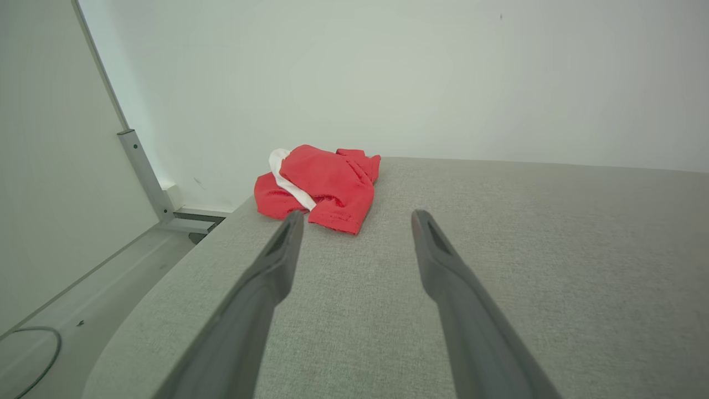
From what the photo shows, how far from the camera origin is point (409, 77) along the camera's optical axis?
0.61 metres

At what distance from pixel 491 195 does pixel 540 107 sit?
37.7cm

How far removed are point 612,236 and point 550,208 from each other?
0.221 ft

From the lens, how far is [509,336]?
6.1 cm

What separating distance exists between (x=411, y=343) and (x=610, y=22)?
705 millimetres

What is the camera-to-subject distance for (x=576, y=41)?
0.51 m

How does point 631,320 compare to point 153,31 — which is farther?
point 153,31

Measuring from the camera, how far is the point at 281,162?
1.349ft

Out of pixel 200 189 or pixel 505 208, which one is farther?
pixel 200 189

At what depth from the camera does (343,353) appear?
210mm

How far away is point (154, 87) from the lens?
2.495 ft

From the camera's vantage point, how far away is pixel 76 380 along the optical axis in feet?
1.83

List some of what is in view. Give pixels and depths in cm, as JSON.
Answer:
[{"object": "metal frame leg", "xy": [147, 177], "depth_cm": 80.0}]

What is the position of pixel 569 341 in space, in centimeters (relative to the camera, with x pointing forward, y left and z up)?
(19.8, -16.5, -10.0)

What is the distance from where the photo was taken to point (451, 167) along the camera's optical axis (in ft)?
1.50

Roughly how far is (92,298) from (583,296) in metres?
1.09

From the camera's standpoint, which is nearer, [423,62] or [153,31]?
[423,62]

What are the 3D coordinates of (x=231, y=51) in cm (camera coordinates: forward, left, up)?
(66.8, 31.1, 40.3)
